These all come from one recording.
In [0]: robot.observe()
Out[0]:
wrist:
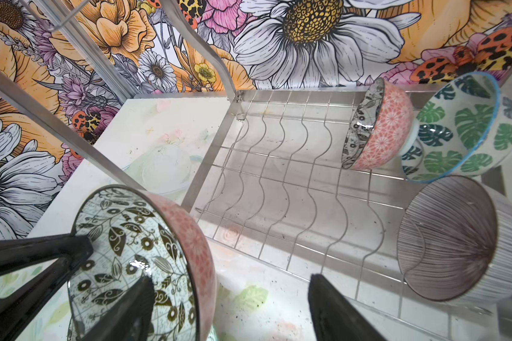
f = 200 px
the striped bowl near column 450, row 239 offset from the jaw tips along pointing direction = 97 millimeters
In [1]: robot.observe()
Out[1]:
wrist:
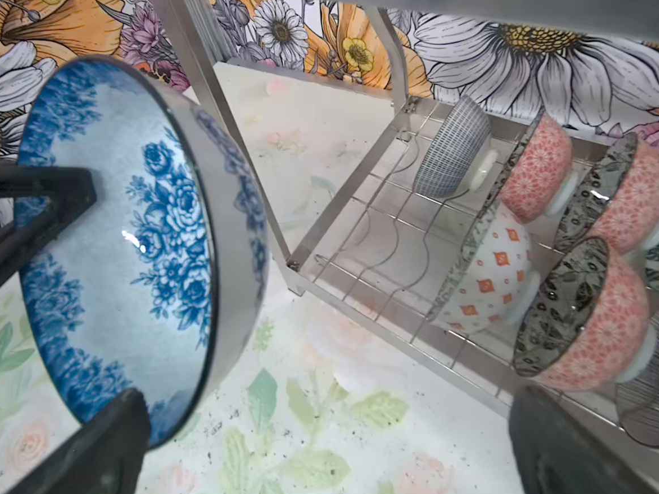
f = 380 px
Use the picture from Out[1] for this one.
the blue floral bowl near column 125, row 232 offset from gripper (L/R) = left by 90 millimeters
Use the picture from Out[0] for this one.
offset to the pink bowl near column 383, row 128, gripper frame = right by 172 millimeters, up by 25 millimeters, forward by 158 millimeters
